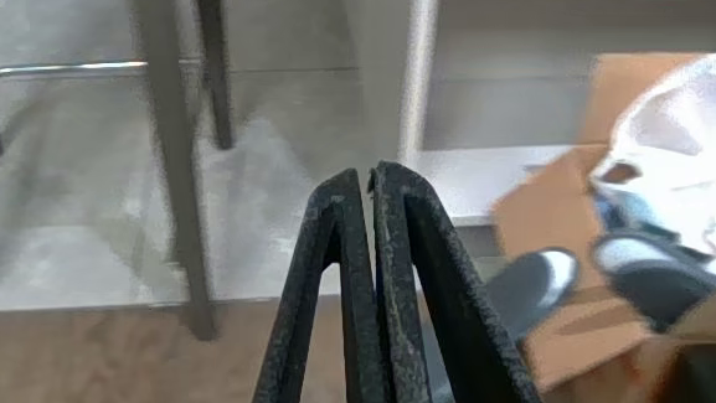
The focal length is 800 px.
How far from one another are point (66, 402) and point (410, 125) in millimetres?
518

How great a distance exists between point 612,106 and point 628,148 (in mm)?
71

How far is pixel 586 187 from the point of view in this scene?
91.8cm

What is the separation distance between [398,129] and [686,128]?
1.041ft

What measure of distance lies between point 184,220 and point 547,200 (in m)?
0.42

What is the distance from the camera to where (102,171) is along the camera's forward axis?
1258mm

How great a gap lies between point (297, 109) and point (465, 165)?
16.37 inches

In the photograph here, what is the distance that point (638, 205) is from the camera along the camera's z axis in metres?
0.86

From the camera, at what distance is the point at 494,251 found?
3.718ft

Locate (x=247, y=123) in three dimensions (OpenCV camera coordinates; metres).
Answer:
(-0.192, -0.134, 1.377)

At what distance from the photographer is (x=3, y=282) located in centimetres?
106.8

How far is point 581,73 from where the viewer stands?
1295 mm

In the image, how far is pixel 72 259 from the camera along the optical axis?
110.7 centimetres

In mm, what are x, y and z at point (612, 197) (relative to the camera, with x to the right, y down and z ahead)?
(270, -4, 873)

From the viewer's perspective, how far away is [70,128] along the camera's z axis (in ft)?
4.41

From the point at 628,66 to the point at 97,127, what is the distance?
86.7cm

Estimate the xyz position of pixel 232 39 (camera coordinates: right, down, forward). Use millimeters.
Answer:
(-252, -323, 1594)

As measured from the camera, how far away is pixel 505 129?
1189mm
